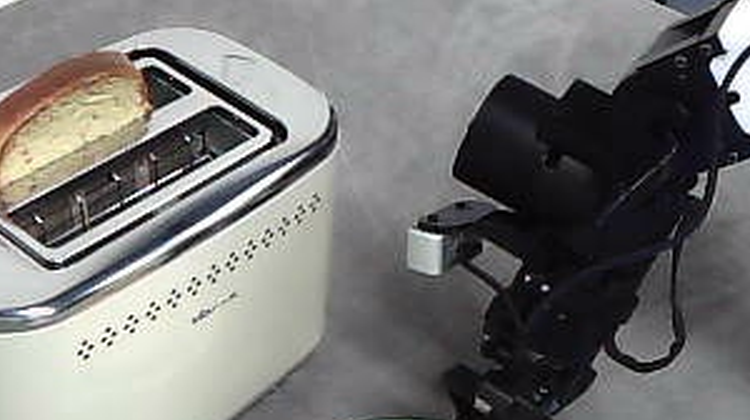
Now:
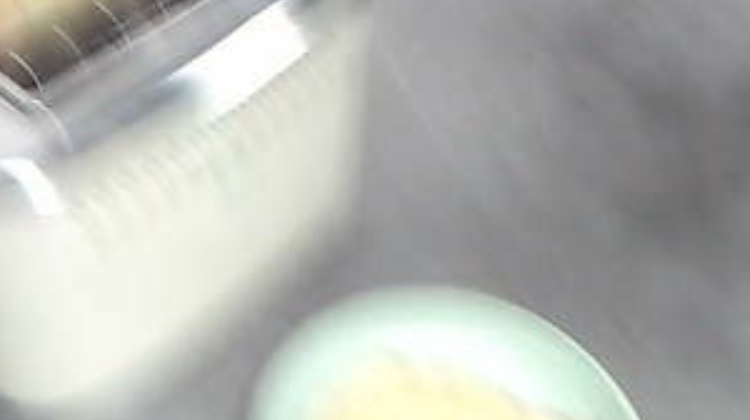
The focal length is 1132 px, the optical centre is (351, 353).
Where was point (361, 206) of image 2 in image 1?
[344, 345]
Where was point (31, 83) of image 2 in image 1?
[47, 239]
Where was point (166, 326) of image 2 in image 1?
out of view
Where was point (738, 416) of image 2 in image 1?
out of view
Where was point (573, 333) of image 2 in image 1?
out of view
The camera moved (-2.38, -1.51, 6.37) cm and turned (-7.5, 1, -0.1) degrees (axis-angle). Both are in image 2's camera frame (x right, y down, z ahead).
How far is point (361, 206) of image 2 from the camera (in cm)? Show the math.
Match in image 1: (344, 345)
Lens distortion: small
Corrected for the turn = (344, 345) rotated by (7.5, -1, 0.1) degrees = (324, 196)
Parallax in x = 324 - 361 = -37 px
Pixels from centre = 324 - 351 = -27 px
Depth = (focal length * move right - pixels from centre * move ahead) / parallax = (1132 * (-2.38) - (-27) * 6.37) / (-37) = (-2694.16 - (-171.99)) / (-37) = -2522.17 / (-37) = 68.2 cm
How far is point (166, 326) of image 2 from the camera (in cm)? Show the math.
Match in image 1: out of view, so can't triangulate
Depth by eye: about 58.3 cm
